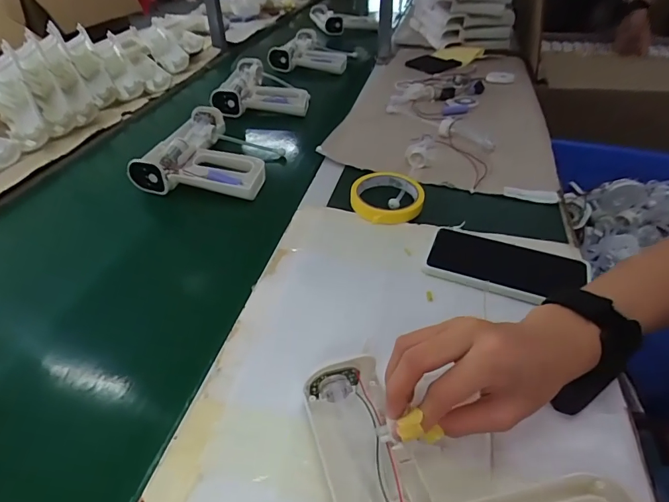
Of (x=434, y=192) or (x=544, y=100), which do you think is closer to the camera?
(x=434, y=192)

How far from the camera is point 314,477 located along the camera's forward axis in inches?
11.59

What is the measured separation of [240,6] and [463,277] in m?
1.574

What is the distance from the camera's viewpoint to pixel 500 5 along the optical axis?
3.264ft

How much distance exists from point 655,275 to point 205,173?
541 mm

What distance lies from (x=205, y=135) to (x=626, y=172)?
737 mm

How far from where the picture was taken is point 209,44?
119.4cm

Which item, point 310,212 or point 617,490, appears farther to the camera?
point 310,212

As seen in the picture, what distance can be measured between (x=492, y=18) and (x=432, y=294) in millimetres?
881

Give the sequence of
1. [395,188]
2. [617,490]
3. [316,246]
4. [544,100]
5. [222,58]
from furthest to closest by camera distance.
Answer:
[222,58]
[544,100]
[395,188]
[316,246]
[617,490]

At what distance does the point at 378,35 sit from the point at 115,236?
3.605 feet

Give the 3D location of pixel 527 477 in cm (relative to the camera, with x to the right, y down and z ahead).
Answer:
(13.7, 16.1, 29.9)

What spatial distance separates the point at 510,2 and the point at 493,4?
2.03 inches

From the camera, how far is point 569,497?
0.269m

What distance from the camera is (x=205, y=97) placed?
116.1 centimetres

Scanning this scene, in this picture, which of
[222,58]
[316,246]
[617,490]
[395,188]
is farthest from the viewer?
[222,58]

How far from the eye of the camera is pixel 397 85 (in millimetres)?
859

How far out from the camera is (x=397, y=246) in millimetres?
487

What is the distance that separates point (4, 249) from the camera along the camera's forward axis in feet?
1.974

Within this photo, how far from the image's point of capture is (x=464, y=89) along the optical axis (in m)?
0.842

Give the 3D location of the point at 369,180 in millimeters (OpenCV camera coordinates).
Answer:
(47, -96, 572)

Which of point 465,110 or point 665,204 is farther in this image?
point 465,110

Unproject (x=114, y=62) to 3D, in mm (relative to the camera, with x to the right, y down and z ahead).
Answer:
(-471, -404, 905)
